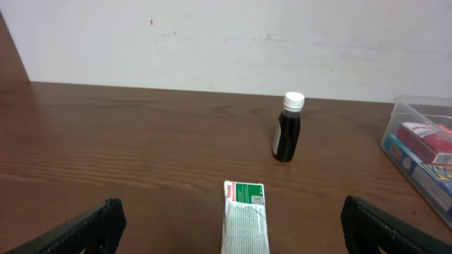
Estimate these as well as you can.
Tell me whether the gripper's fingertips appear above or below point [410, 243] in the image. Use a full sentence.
The gripper's fingertips appear above point [410, 243] in the image.
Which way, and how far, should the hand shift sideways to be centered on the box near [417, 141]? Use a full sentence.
The left-right offset of the box near [417, 141] with respect to the end effector is 303 mm right.
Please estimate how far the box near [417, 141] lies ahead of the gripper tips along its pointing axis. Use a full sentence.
Ignoring sideways offset, the box near [417, 141] is ahead of the fingertips along the gripper's pointing direction by 246 mm.
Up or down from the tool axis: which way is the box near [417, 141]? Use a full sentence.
In the end effector's frame, the vertical direction toward the box near [417, 141] is down.
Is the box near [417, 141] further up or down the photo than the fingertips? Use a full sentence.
In the photo, the box near [417, 141] appears further up.
